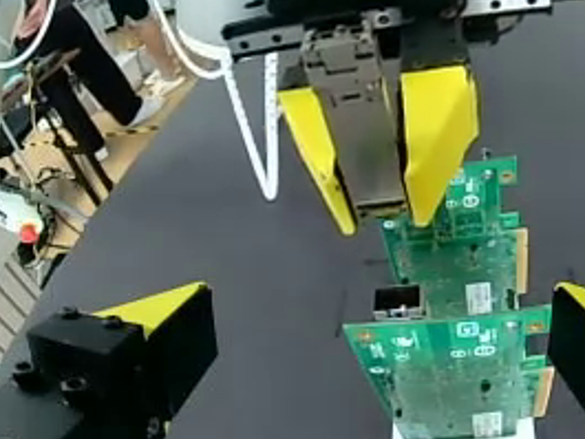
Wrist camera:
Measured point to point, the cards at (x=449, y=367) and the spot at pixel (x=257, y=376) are 19.1 cm apart.
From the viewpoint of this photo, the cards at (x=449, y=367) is 15.1 cm away.
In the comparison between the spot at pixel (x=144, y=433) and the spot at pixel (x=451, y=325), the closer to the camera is the spot at pixel (x=144, y=433).
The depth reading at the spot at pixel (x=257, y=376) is 31.5 cm.
